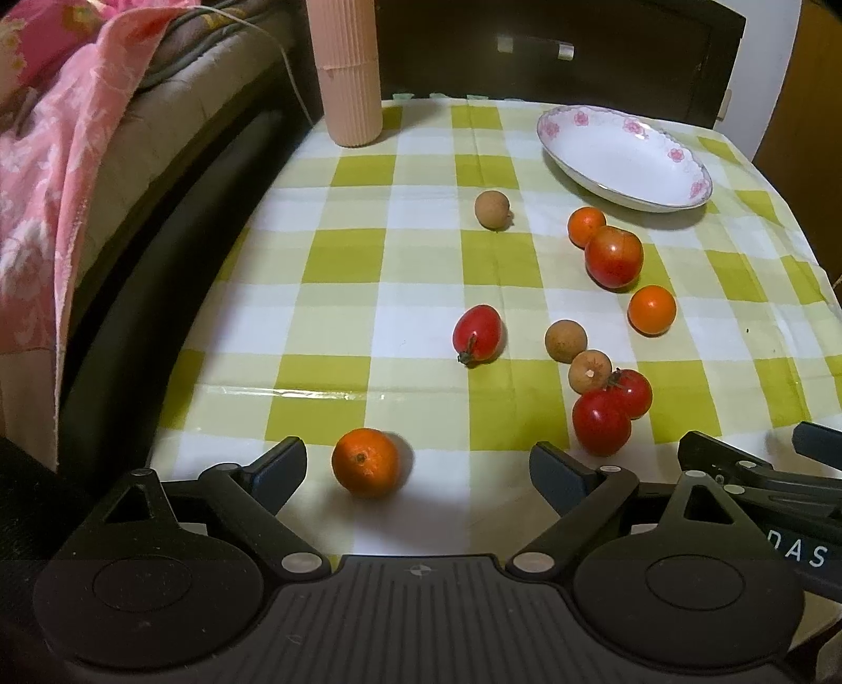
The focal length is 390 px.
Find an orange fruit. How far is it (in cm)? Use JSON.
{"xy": [367, 461], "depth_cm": 17.3}
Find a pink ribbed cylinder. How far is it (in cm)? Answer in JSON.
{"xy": [343, 29], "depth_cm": 24.0}
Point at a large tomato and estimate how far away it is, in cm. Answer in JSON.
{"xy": [612, 252], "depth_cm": 23.2}
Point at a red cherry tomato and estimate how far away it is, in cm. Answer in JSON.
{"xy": [600, 423], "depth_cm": 18.0}
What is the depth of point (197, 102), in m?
0.22
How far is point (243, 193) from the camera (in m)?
0.31
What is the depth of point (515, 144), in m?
0.35
